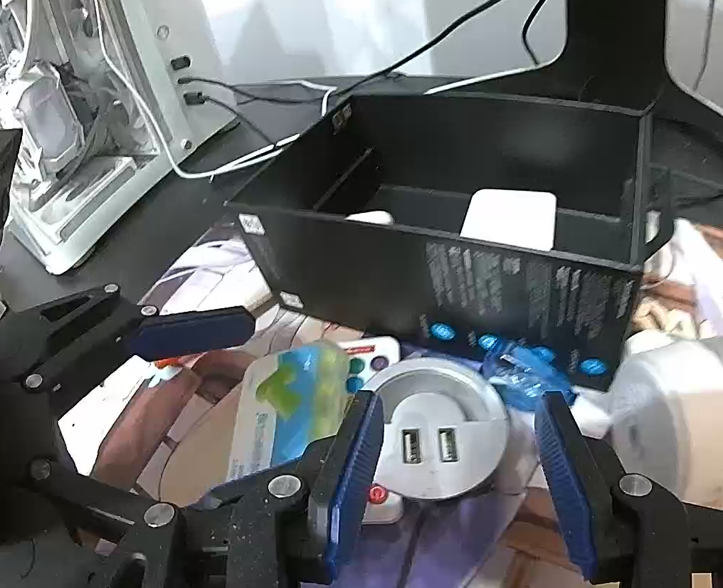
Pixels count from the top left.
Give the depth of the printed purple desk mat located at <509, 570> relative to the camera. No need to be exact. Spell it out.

Thirteen centimetres.

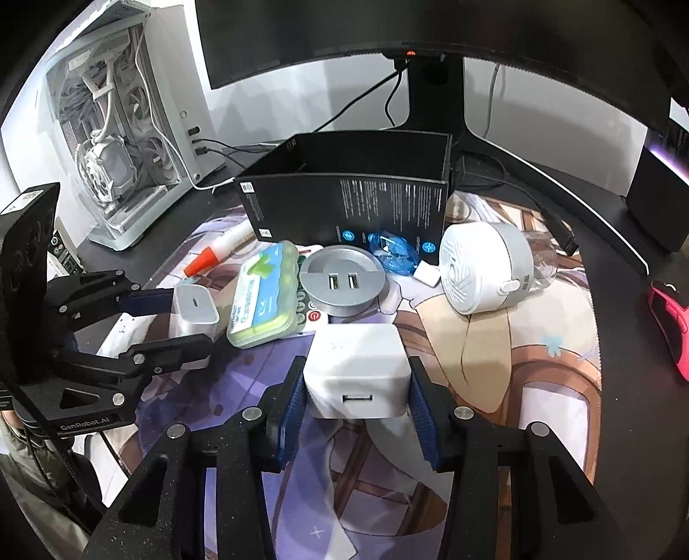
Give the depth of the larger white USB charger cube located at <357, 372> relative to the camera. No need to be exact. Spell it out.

Eleven centimetres.

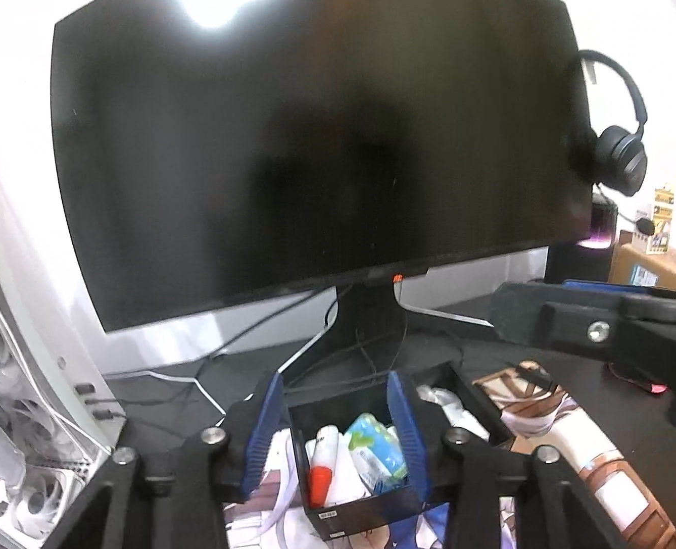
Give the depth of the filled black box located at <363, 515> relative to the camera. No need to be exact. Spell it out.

Eighteen centimetres.

